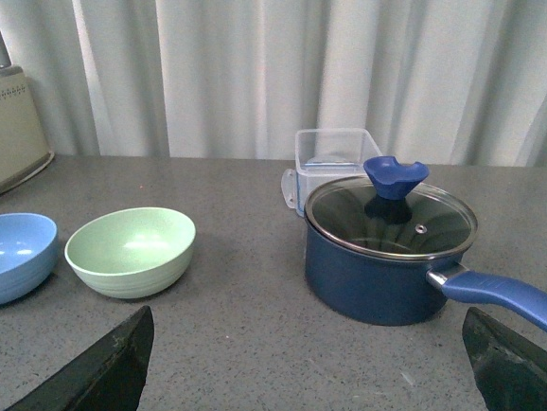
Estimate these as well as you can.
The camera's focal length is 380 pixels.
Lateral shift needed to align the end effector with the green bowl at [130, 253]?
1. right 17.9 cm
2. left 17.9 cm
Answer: 2
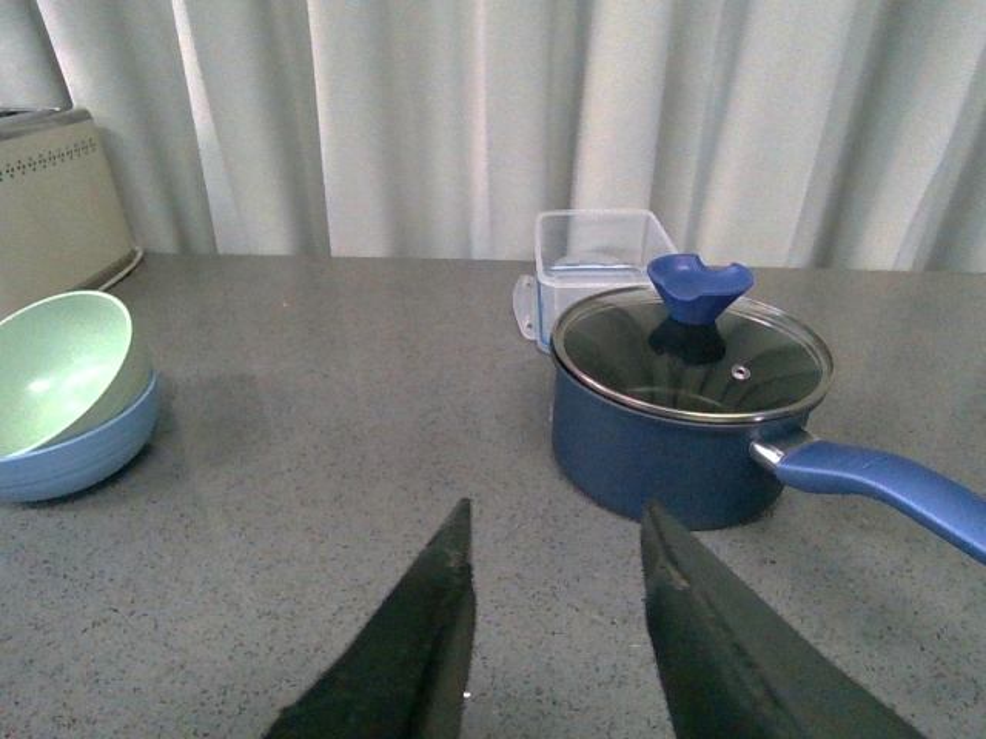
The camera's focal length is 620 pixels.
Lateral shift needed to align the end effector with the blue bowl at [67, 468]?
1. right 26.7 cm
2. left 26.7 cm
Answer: 2
